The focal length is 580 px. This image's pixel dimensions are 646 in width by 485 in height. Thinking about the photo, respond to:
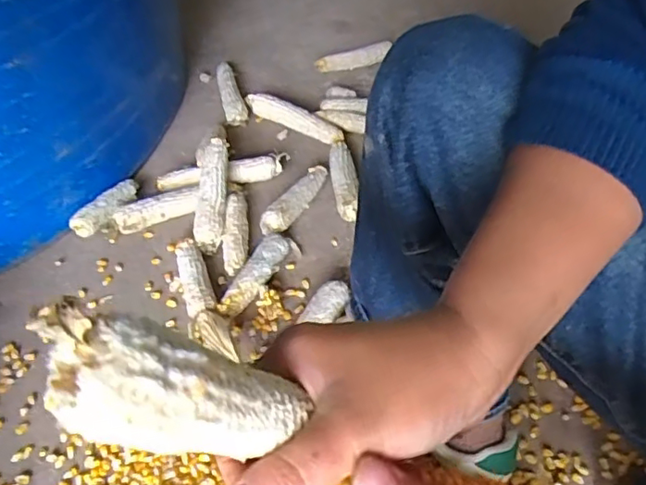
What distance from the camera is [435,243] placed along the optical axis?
0.38 metres

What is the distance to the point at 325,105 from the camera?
102.1 centimetres

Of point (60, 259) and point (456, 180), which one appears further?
point (60, 259)

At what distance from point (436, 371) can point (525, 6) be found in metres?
1.47

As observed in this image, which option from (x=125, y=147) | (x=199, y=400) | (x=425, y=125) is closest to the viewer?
(x=199, y=400)

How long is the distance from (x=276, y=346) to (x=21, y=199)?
62.9 centimetres

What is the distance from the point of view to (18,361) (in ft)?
2.26

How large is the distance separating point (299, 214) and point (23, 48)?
405 millimetres

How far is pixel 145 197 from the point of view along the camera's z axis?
0.84 metres

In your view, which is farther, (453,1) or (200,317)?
(453,1)

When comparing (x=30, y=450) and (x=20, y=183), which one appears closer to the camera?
(x=30, y=450)

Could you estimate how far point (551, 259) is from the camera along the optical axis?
0.839 feet

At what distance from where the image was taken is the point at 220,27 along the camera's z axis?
1.22 metres

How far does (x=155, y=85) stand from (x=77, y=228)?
291 millimetres

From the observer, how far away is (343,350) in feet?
0.72

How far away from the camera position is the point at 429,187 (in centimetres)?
36.4

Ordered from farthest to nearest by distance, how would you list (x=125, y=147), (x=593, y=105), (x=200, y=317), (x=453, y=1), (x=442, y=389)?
(x=453, y=1), (x=125, y=147), (x=200, y=317), (x=593, y=105), (x=442, y=389)

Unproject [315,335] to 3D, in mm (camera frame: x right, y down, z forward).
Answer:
(-3, 37, 231)

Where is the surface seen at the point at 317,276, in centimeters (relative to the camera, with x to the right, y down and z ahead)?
(-0.7, 4.7, 80.7)

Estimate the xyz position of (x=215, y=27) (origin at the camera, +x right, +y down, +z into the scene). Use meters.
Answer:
(-0.227, -0.453, 1.225)

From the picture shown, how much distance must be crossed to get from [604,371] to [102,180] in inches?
28.09

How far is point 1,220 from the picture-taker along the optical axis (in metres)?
0.73

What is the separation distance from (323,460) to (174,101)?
0.96 meters
